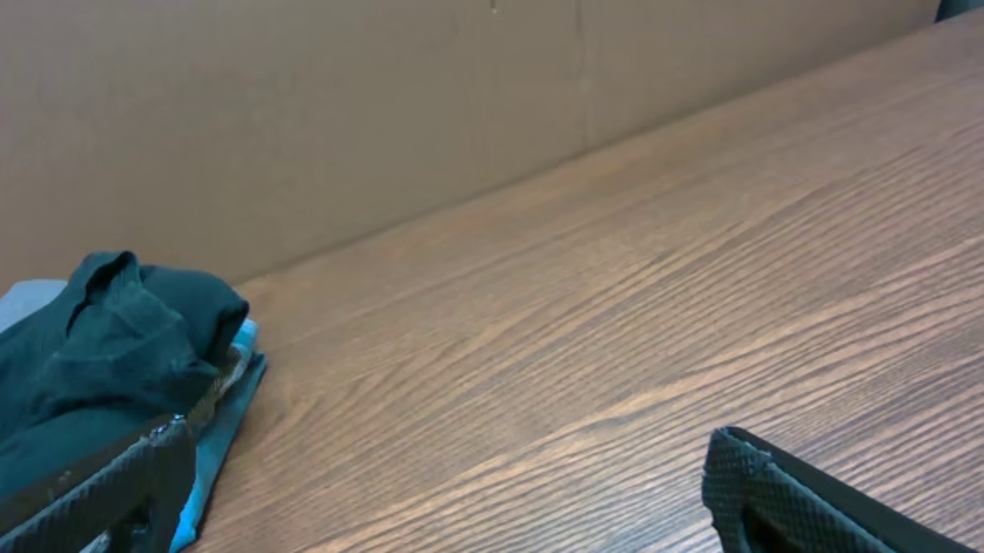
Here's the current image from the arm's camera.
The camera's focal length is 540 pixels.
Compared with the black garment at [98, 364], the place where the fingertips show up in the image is lower.
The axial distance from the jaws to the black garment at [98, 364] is 16.9 cm.
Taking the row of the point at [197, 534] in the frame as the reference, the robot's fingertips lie above it.
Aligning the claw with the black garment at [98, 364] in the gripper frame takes 19.7 cm to the left and 11.3 cm down.
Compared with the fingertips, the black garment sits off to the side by 19.7 cm to the left.
